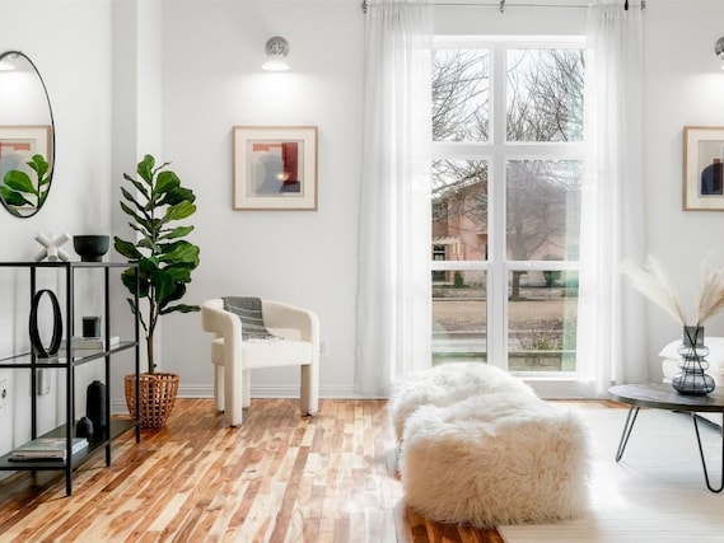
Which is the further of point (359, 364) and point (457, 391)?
point (359, 364)

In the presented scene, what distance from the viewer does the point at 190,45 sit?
531 cm

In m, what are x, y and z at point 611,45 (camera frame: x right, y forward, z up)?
(1.81, 5.26, 1.64)

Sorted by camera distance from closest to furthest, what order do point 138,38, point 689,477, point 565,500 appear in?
point 565,500
point 689,477
point 138,38

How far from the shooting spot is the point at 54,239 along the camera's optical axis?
346cm

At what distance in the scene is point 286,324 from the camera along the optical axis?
4.87 metres

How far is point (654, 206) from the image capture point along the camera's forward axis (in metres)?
5.34

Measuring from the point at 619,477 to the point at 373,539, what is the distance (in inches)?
52.4

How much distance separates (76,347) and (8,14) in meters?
1.57

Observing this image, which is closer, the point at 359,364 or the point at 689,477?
the point at 689,477

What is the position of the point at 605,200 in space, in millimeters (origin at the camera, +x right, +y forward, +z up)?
(1757, 5249, 515)

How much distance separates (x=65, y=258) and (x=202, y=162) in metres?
2.03

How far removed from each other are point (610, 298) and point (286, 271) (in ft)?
7.70

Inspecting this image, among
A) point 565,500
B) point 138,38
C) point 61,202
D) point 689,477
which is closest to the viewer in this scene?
point 565,500

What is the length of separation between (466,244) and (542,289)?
2.16 feet

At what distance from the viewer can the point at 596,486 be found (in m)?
3.12

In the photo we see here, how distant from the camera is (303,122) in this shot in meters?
5.32

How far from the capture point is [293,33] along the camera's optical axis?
17.4 ft

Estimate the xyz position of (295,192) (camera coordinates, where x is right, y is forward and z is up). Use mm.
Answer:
(-480, 5306, 572)

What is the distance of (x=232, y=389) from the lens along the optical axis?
169 inches

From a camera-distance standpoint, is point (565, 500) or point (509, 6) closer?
point (565, 500)

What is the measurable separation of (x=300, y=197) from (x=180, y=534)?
3084 mm

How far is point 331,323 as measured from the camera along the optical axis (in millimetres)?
5329
